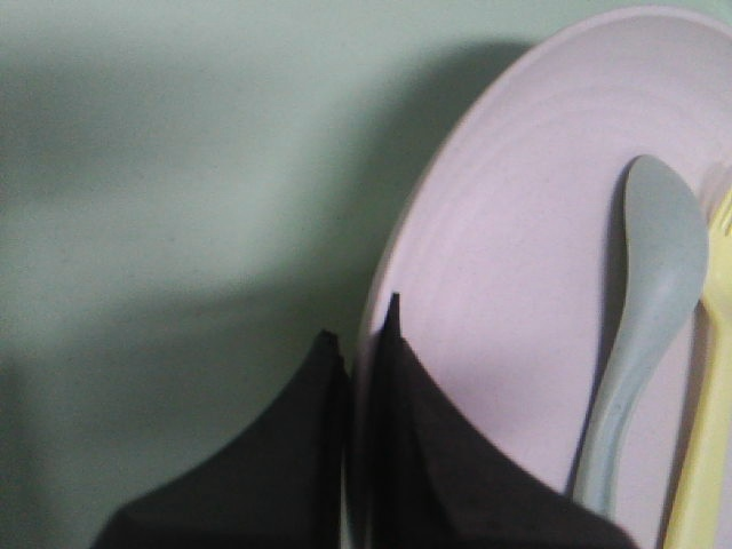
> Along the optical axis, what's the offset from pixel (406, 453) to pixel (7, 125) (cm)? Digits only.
4.3
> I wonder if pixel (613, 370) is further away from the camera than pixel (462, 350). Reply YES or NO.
YES
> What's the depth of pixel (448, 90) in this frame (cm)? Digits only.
19.6
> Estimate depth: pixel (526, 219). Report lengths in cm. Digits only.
17.7
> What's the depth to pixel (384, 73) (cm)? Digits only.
18.3
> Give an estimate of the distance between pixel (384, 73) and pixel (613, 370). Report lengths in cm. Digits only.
12.7
